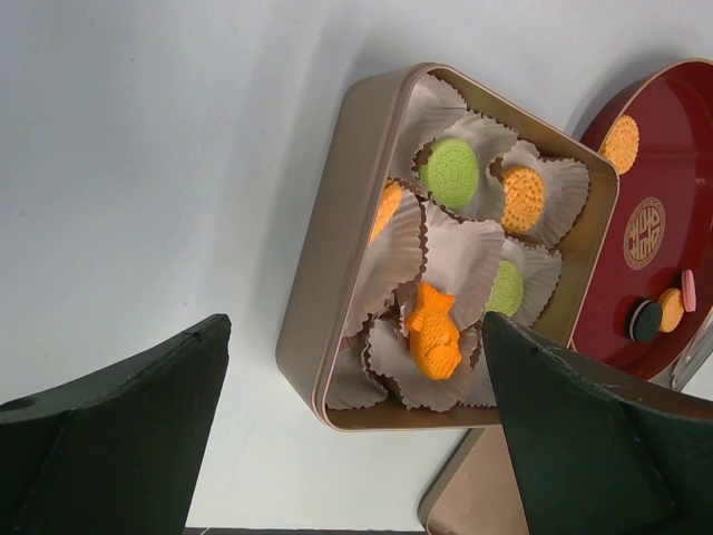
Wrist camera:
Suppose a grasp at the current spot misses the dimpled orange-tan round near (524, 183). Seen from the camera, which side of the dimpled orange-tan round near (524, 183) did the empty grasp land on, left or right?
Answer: left
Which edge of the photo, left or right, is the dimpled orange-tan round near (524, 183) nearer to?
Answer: right
